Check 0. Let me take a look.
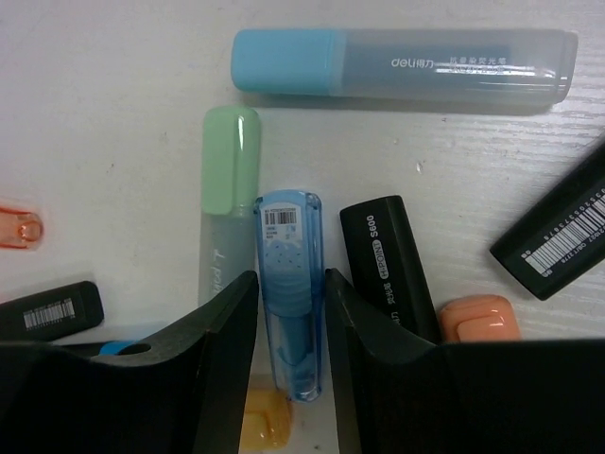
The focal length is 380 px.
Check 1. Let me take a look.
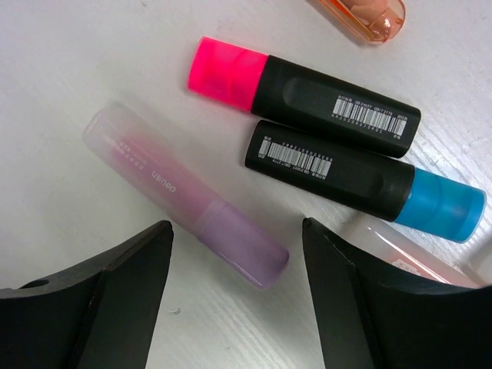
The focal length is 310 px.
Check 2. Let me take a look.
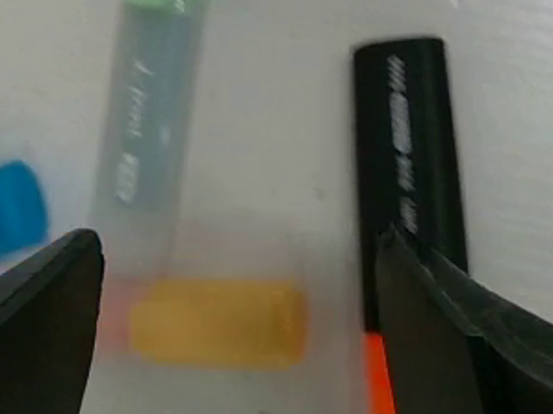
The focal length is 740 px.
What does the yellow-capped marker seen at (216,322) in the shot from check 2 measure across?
approximately 2.3 centimeters
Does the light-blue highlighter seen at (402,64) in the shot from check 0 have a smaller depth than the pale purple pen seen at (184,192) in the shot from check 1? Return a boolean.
true
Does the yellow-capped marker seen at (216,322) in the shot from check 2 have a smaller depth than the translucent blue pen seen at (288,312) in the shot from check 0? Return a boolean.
false
